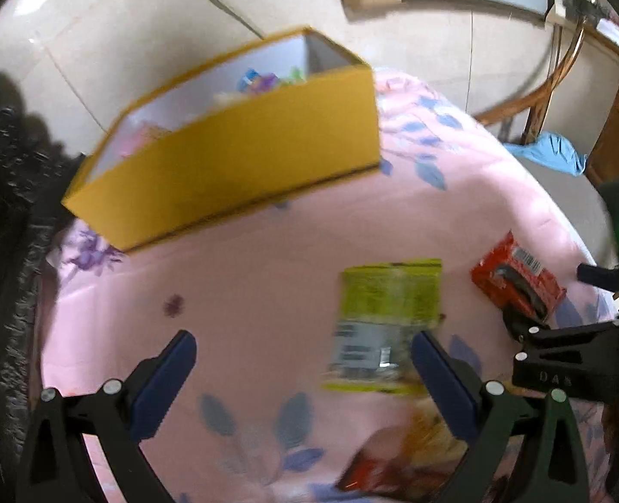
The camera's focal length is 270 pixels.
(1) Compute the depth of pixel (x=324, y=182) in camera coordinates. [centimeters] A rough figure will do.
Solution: It's roughly 25 centimeters from the lens.
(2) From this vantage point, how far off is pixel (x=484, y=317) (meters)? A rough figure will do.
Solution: Maybe 0.18 meters.
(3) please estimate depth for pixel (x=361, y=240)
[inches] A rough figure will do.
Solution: About 9 inches from the camera.
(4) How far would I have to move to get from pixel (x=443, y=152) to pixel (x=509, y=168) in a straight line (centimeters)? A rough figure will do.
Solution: The distance is about 9 centimeters.
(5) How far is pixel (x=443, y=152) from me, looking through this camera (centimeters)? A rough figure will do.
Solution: Roughly 26 centimeters from the viewpoint.
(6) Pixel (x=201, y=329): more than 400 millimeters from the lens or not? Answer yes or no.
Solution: No
